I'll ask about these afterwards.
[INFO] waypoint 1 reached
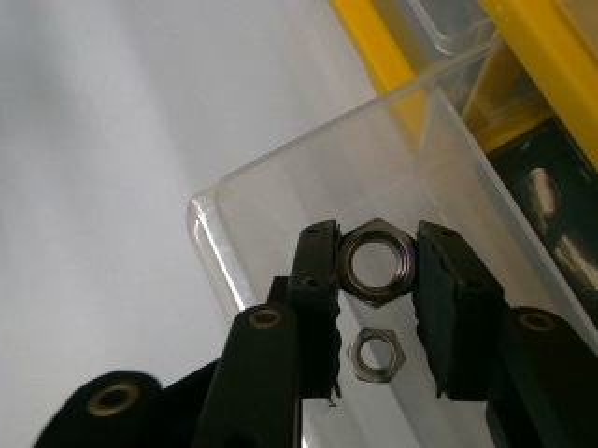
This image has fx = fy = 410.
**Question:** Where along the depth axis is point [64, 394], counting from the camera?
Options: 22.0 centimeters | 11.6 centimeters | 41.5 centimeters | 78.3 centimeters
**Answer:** 22.0 centimeters

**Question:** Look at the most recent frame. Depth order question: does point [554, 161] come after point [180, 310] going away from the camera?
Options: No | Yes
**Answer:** No

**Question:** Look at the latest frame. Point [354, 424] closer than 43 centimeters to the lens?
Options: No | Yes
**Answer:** Yes

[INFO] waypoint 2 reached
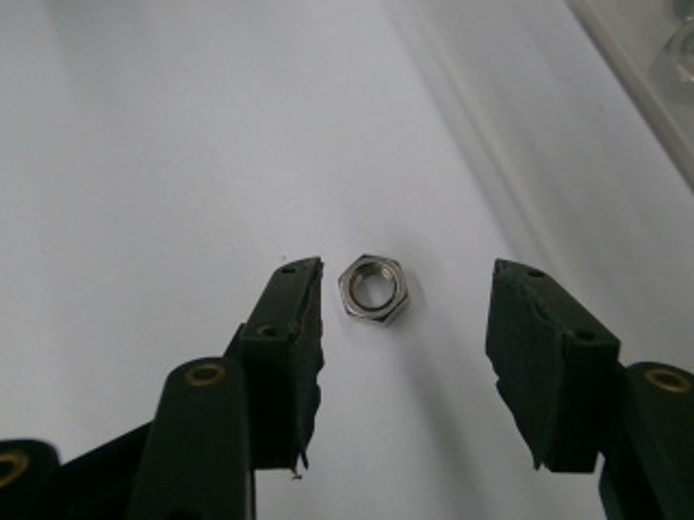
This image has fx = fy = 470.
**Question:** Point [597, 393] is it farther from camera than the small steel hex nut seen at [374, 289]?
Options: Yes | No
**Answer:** No

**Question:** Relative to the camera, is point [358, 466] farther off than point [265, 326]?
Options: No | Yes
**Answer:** Yes

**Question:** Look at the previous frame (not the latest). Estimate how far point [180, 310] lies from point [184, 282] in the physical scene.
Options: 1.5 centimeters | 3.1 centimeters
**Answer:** 1.5 centimeters

